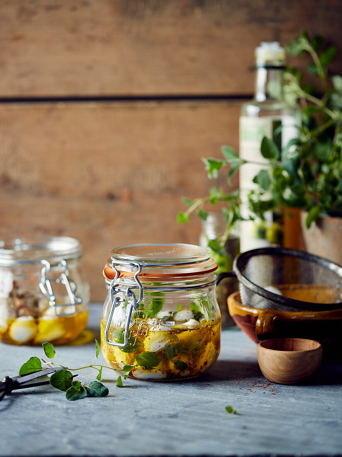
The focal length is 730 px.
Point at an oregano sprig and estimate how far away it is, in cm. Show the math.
Location: (68, 376)
Edges: (21, 366), (122, 384)
Apparent size = sqrt((122 - 21)^2 + (384 - 366)^2) = 103 px
Real size: about 8.0 cm
Depth = focal length * real size / apparent size = 730 * 8.0 / 103 = 56.7 cm
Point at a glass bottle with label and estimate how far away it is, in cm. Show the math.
Location: (252, 135)
Edges: (254, 248), (272, 43)
Apparent size = sqrt((272 - 254)^2 + (248 - 43)^2) = 206 px
Real size: about 21.3 cm
Depth = focal length * real size / apparent size = 730 * 21.3 / 206 = 75.5 cm
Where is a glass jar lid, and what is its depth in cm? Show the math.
Location: (161, 260)
Edges: (108, 260), (212, 259)
Apparent size = sqrt((212 - 108)^2 + (260 - 259)^2) = 104 px
Real size: about 8.5 cm
Depth = focal length * real size / apparent size = 730 * 8.5 / 104 = 59.7 cm
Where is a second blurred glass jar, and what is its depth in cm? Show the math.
Location: (222, 261)
Edges: (217, 212), (229, 325)
Apparent size = sqrt((229 - 217)^2 + (325 - 212)^2) = 114 px
Real size: about 11.6 cm
Depth = focal length * real size / apparent size = 730 * 11.6 / 114 = 74.3 cm
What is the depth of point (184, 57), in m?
0.824
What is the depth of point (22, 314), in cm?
67.6
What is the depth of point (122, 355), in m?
0.582
